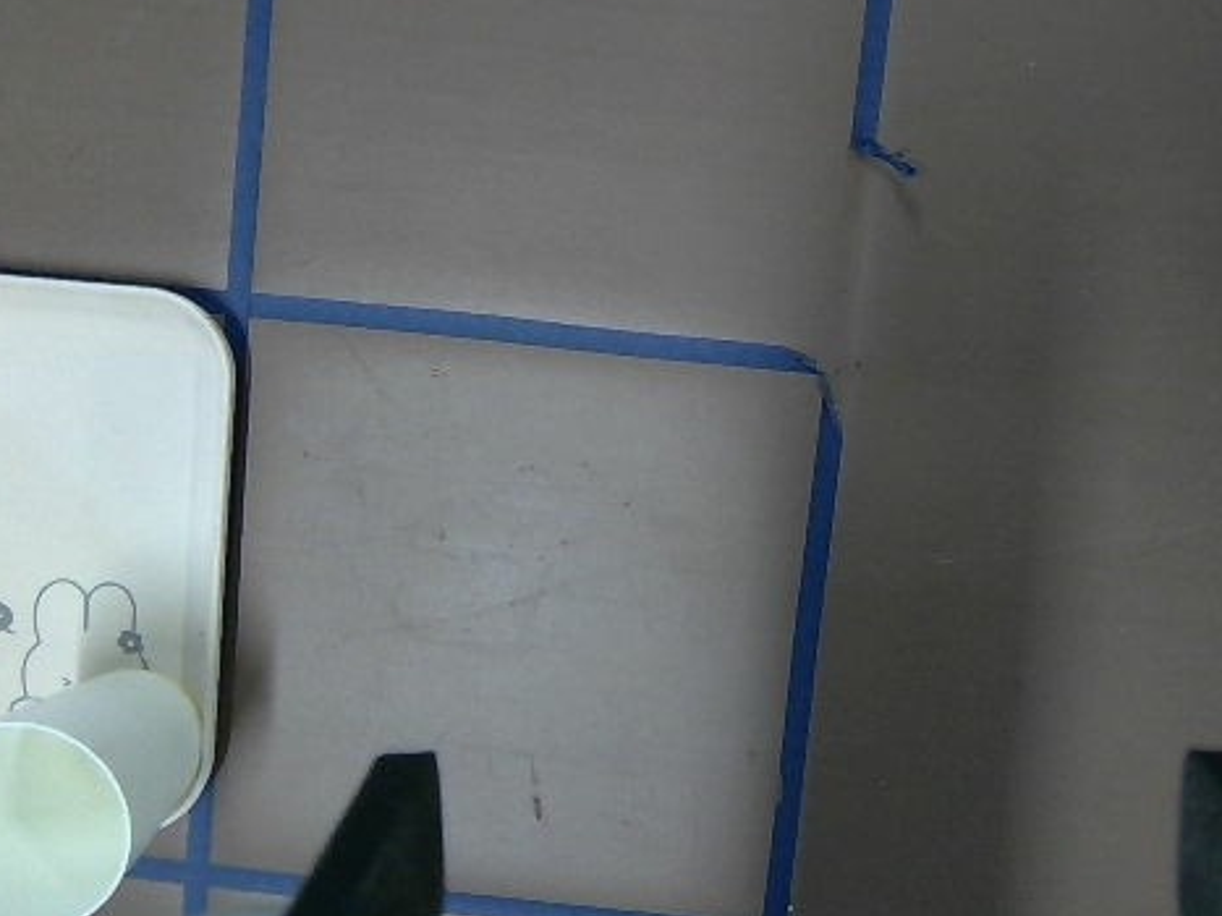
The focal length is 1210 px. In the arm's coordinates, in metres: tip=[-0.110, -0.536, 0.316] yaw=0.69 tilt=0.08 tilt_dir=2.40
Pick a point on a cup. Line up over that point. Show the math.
Cup: pixel (45, 799)
Where the gripper would land: (776, 455)
Offset right in the image: about -0.292 m
Offset up in the image: about -0.127 m
Image right, in the arm's axes = (cos(yaw), sin(yaw)) = (cos(0.69), sin(0.69)) = (0.771, 0.637)
Image up, in the arm's axes = (-sin(yaw), cos(yaw)) = (-0.637, 0.771)
Move = offset right * image right + offset up * image up = -0.292 * (0.771, 0.637) + (-0.127) * (-0.637, 0.771) = (-0.144, -0.284) m
Goal = tip + move = (-0.110, -0.536) + (-0.144, -0.284) = (-0.254, -0.820) m
Distance to move = sqrt((-0.144)^2 + (-0.284)^2) = 0.318 m
Already lined up (within 0.02 m)? 0.318 >= 0.02, so no
